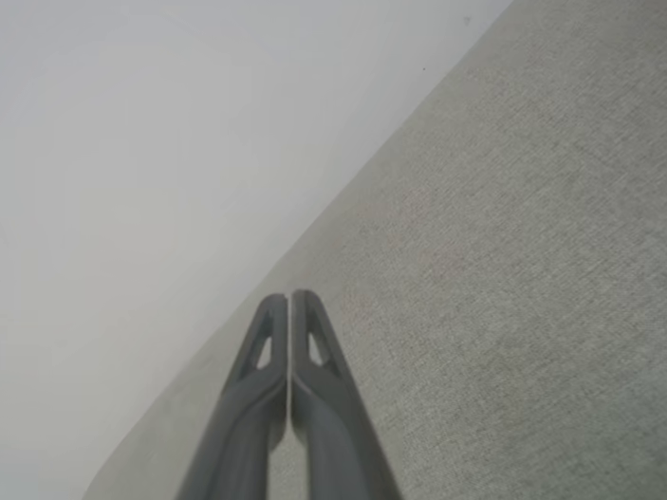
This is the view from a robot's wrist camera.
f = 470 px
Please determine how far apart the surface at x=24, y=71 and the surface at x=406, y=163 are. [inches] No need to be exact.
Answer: 16
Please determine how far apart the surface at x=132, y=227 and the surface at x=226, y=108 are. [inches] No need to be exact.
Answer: 7
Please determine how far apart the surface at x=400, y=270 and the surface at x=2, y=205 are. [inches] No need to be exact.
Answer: 18
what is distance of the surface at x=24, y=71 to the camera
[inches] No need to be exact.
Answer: 18
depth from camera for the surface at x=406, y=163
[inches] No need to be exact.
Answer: 14
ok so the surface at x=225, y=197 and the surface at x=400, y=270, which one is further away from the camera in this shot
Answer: surface at x=225, y=197
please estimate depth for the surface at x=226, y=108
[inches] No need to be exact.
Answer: 20
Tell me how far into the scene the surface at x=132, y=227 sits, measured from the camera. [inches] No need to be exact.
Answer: 21
